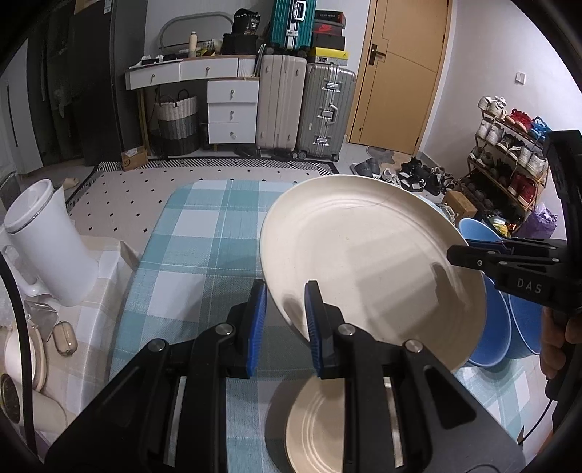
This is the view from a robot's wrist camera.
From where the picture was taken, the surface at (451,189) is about 1.80 m away.
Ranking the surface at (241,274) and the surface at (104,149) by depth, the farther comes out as the surface at (104,149).
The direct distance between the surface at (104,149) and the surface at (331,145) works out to 2.26 m.
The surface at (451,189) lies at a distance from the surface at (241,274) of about 2.35 m.
